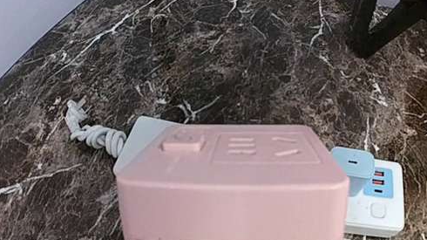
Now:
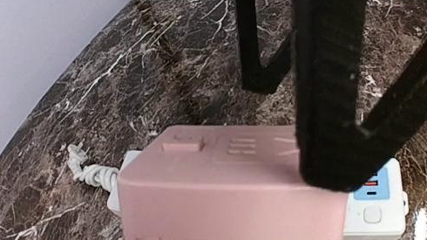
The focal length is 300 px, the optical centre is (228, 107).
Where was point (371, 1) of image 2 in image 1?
[381, 14]
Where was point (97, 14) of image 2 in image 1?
out of view
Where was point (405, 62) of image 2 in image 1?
[408, 78]
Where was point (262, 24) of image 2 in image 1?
[278, 12]
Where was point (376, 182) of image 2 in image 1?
[382, 182]
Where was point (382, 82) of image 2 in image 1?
[387, 92]
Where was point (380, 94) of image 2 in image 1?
[384, 103]
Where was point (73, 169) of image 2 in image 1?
[71, 127]
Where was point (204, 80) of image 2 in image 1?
[217, 57]
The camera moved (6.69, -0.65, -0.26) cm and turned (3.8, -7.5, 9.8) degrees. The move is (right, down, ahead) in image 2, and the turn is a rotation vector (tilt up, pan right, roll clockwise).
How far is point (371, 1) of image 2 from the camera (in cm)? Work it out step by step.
In image 1: (381, 14)
Lens distortion: too large to triangulate
Estimated depth ≈ 48.7 cm
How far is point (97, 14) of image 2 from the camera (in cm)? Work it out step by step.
In image 1: out of view, so can't triangulate
Estimated depth ≈ 68.8 cm
